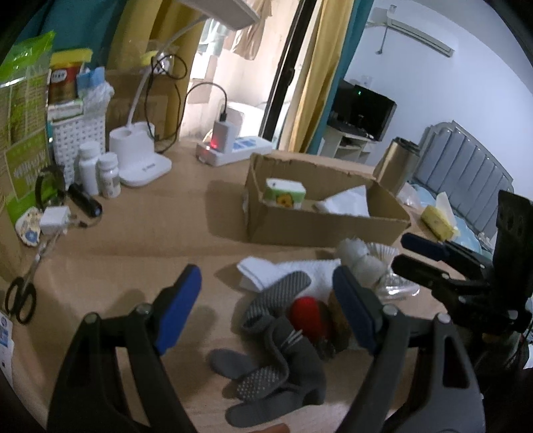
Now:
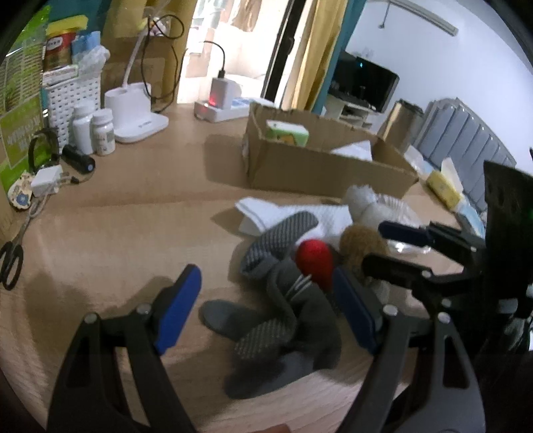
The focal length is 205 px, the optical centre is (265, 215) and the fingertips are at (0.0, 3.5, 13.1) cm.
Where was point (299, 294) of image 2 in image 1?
[291, 346]
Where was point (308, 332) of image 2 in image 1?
[298, 377]
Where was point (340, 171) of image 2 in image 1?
[333, 226]
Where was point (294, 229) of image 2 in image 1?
[289, 290]
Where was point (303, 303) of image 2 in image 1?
[294, 354]
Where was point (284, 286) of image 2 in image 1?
[279, 339]
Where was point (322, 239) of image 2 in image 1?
[314, 295]
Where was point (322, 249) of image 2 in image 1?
[312, 308]
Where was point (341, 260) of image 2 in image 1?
[330, 315]
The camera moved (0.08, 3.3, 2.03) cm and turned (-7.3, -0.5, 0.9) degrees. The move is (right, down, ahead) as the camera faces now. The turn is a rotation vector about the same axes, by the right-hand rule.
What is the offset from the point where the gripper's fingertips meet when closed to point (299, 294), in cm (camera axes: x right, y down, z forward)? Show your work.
Same point in image 1: (291, 346)
Lens distortion: too large to triangulate
Depth by eye ≈ 13.1 cm
Right of the camera ≈ 2.3 cm
Down from the camera ≈ 5.4 cm
From the fingertips = (right, down, depth) - fingertips = (2.3, 5.4, 13.1) - (0.0, 3.5, 13.1) = (2.3, 1.9, 0.0) cm
Between the fingers? no
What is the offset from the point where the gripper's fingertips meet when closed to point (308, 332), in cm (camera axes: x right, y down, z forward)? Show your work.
Same point in image 1: (298, 377)
Lens distortion: too large to triangulate
Depth by eye ≈ 11.5 cm
Right of the camera ≈ 2.8 cm
Down from the camera ≈ 7.7 cm
From the fingertips = (right, down, depth) - fingertips = (2.8, 7.7, 11.5) - (0.0, 3.5, 13.1) = (2.8, 4.2, -1.6) cm
Between the fingers? no
